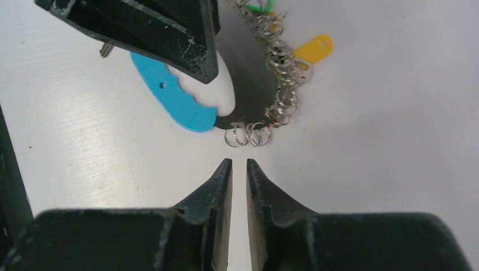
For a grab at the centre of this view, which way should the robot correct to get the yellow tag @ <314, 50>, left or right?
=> right
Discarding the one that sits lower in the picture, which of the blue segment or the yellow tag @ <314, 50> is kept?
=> the yellow tag
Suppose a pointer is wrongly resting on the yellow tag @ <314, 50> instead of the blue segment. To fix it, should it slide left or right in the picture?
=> left
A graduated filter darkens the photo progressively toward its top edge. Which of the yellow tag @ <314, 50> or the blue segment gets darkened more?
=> the yellow tag
